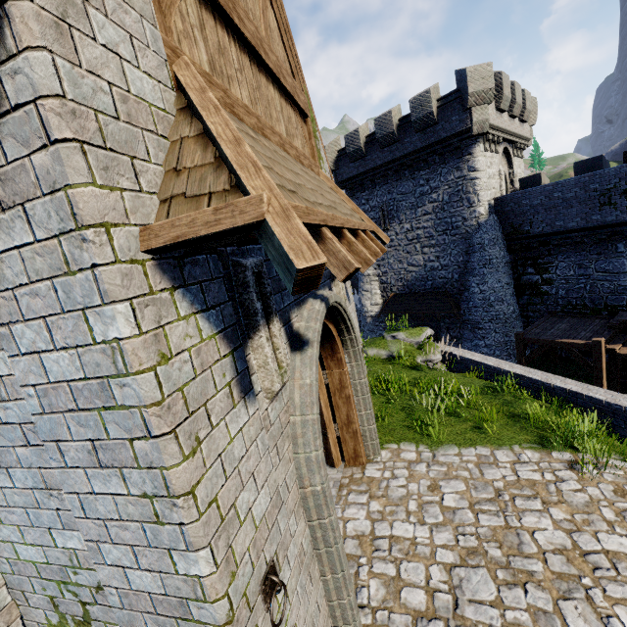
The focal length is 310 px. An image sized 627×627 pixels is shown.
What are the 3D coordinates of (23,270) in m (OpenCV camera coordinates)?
(-1.52, -0.22, 1.64)

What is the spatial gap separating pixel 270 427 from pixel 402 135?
2173 cm

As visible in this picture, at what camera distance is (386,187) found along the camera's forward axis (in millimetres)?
22016

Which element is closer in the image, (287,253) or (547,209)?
(287,253)

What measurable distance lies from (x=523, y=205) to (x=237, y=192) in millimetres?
21135

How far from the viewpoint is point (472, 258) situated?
62.8 feet

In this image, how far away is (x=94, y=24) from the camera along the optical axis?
1.62m

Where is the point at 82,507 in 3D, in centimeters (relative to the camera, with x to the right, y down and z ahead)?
(-147, 124, 200)

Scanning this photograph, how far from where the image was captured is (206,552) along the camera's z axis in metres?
1.84

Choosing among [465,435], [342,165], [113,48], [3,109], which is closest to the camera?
[3,109]

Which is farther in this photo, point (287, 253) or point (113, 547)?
point (113, 547)

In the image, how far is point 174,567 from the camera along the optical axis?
190cm

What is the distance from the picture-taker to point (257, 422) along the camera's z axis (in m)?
2.56

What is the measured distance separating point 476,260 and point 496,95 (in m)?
9.19

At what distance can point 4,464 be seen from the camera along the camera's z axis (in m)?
2.49

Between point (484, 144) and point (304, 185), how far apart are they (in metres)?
19.5

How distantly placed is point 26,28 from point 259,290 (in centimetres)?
199

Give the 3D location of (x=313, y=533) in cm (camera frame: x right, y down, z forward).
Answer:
(-1, 234, 334)

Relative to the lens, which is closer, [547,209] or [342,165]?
[547,209]

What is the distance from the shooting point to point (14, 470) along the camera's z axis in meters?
2.47

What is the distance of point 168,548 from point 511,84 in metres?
26.4

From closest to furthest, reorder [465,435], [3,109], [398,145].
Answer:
[3,109], [465,435], [398,145]

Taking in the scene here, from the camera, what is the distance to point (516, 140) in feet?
69.5
